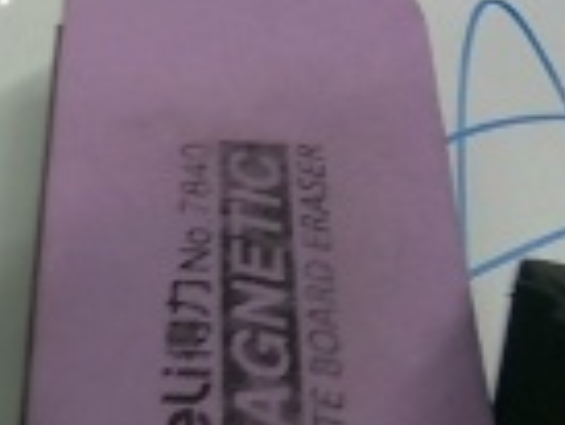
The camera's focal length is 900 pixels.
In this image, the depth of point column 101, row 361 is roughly 8.2cm.
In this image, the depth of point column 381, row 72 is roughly 10.9cm.
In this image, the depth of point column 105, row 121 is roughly 9.8cm.
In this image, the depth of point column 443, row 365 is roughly 8.9cm.
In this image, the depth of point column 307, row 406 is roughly 8.3cm.
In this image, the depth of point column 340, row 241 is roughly 9.7cm.
